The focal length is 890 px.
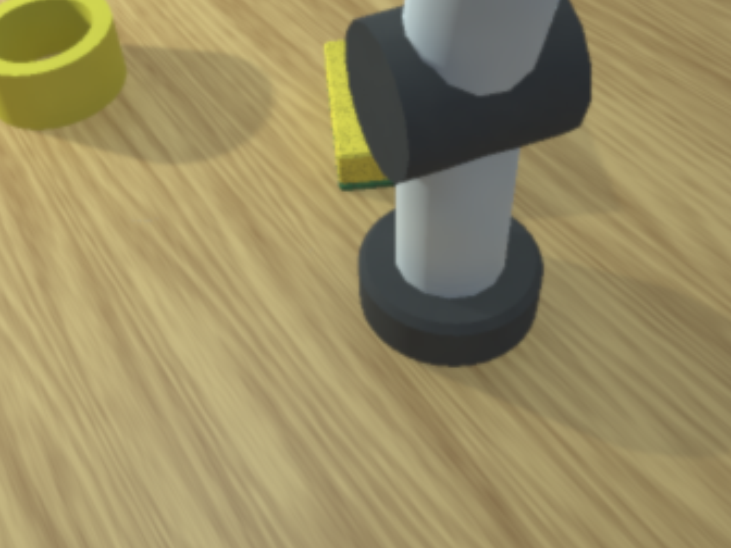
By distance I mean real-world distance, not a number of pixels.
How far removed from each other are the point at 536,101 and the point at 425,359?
0.155 m

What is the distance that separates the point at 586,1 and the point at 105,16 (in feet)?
1.111

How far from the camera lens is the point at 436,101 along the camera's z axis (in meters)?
0.335

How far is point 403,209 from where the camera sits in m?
0.415

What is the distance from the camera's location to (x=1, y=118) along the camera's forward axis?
23.17 inches

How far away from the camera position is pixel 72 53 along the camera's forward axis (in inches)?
21.98

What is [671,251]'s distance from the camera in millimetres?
505

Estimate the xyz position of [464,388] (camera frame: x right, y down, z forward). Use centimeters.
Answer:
(4.6, 5.4, 45.3)

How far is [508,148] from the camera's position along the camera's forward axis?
0.368m

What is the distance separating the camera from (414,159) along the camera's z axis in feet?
1.135

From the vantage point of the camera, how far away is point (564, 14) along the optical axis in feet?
1.134

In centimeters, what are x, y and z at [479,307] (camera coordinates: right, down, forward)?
(5.2, 1.5, 43.9)

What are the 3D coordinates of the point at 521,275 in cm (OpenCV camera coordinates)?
(7.3, -0.1, 45.1)

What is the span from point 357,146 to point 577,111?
0.181 meters

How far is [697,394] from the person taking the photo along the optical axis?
0.450 m
